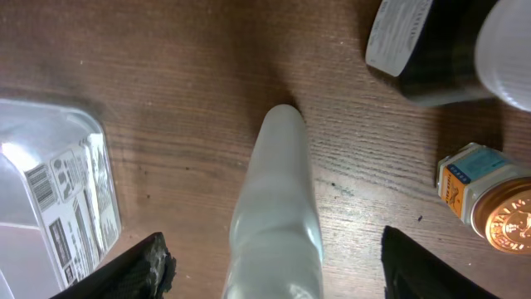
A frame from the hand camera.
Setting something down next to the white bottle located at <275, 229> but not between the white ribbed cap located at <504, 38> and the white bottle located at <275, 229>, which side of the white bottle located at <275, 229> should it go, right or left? left
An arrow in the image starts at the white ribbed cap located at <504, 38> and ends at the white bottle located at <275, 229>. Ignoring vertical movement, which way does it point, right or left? left
